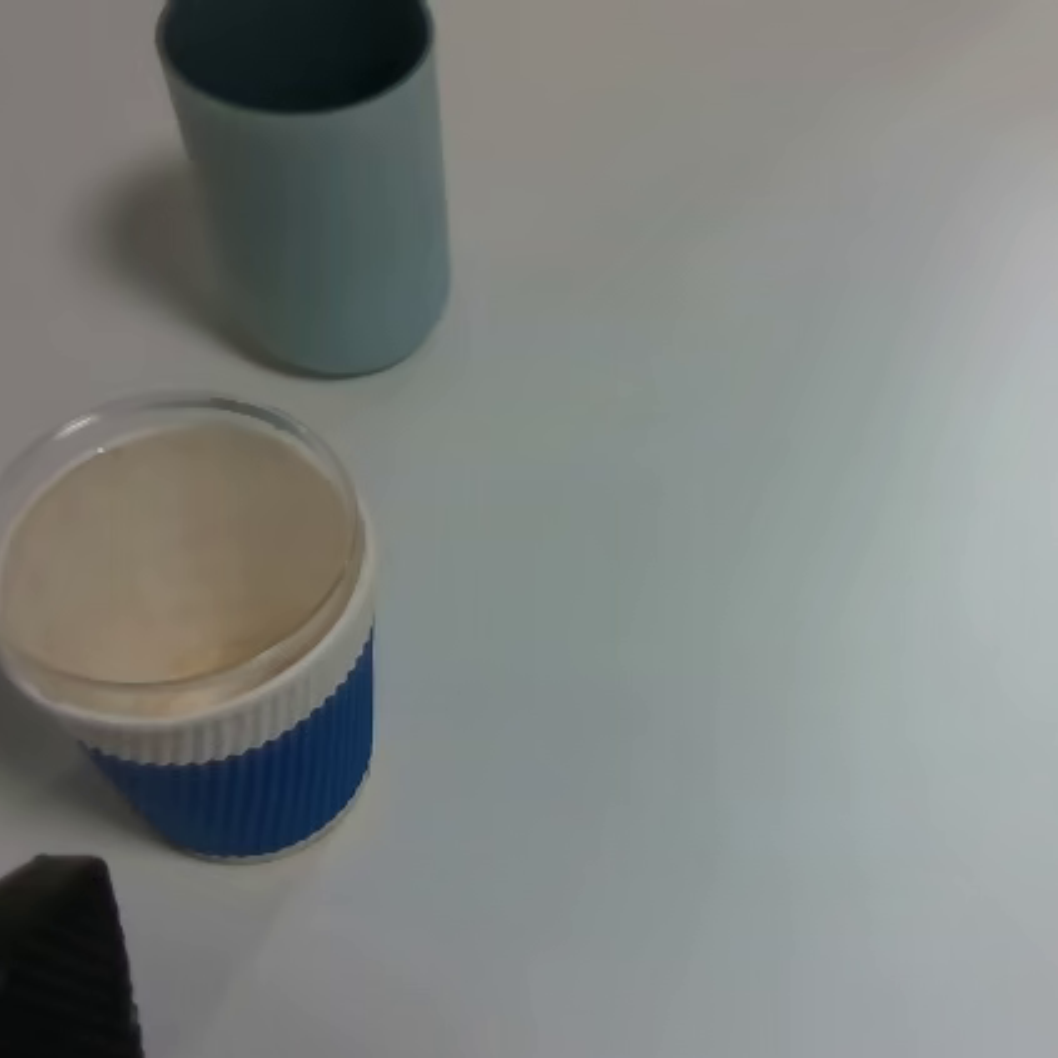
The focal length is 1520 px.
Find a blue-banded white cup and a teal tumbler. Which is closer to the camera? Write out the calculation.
Blue-banded white cup: pixel (188, 639), depth ~ 33.5 cm
Teal tumbler: pixel (311, 178), depth ~ 38.1 cm
Comparison: 33.5 < 38.1
Closer: blue-banded white cup
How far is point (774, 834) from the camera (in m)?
0.38
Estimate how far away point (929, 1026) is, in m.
0.35
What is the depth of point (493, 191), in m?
0.51
